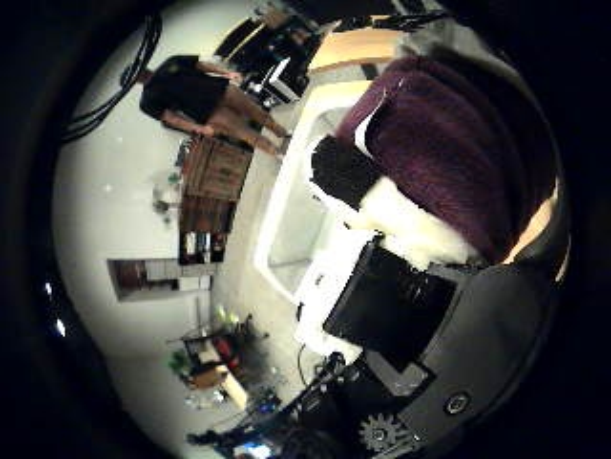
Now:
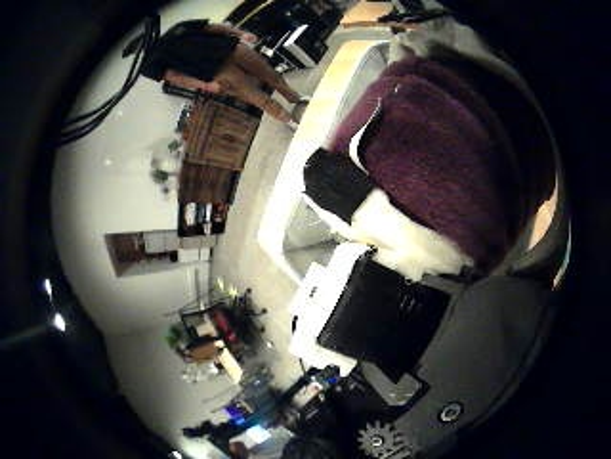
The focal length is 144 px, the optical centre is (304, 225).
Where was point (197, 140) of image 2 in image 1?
[196, 173]
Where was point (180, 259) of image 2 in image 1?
[181, 287]
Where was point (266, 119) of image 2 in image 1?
[258, 154]
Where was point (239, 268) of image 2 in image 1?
[240, 295]
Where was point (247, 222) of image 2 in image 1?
[245, 250]
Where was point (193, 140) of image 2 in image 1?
[192, 173]
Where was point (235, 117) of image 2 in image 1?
[230, 152]
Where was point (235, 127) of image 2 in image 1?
[231, 161]
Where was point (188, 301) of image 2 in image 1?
[190, 328]
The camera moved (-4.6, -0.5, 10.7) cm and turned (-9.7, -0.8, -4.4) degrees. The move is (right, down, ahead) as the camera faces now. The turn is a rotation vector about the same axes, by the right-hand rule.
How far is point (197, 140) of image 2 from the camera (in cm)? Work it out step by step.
In image 1: (196, 173)
Lens distortion: too large to triangulate
Depth: about 126.7 cm
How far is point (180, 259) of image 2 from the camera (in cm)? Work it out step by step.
In image 1: (181, 287)
Lens distortion: too large to triangulate
Depth: about 225.8 cm
